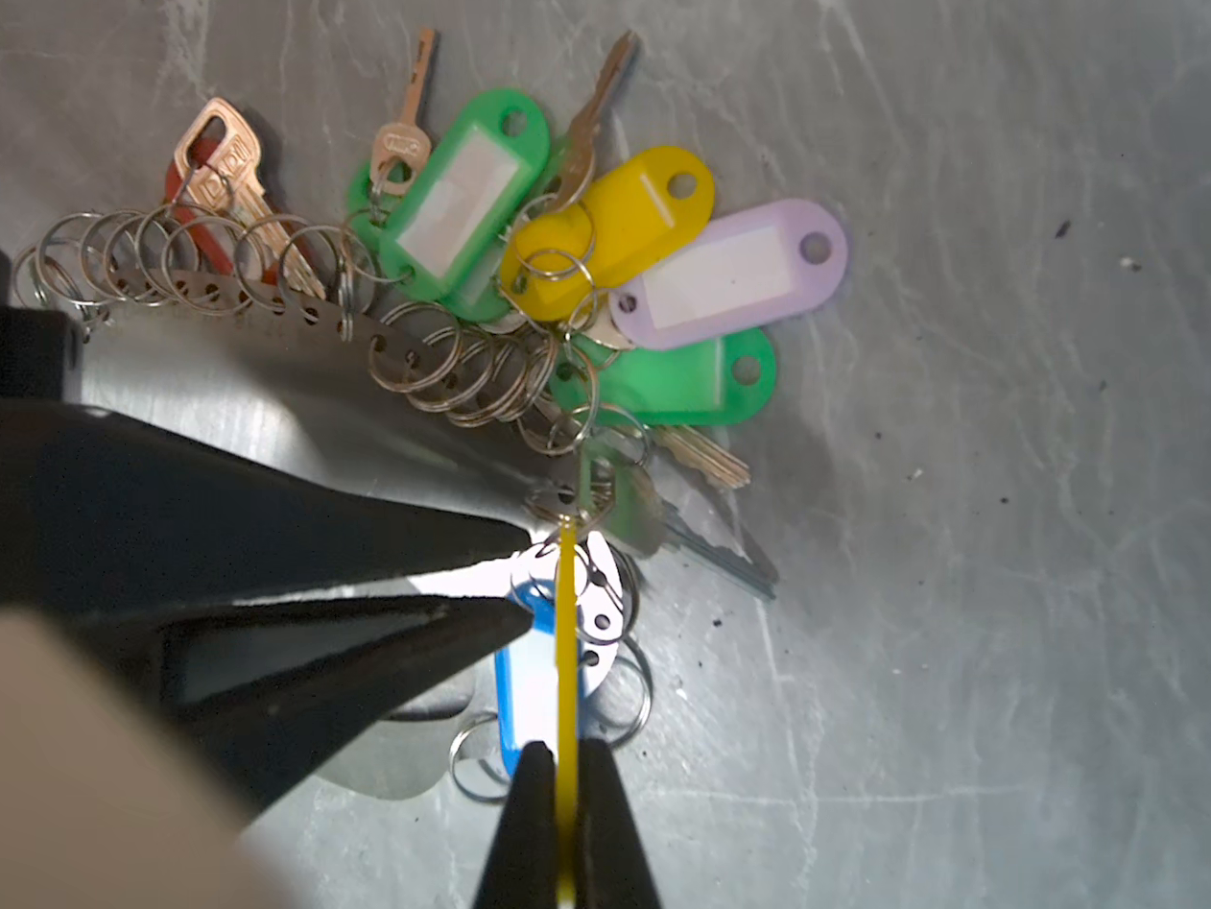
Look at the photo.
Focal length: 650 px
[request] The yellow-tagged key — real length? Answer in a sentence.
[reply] At full length, the yellow-tagged key measures close to 4.9 cm.
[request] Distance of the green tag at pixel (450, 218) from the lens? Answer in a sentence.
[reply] The green tag at pixel (450, 218) is at a depth of 14.3 cm.
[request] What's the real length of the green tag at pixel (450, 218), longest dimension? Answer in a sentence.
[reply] Along its longest axis, the green tag at pixel (450, 218) measures 4.8 cm.
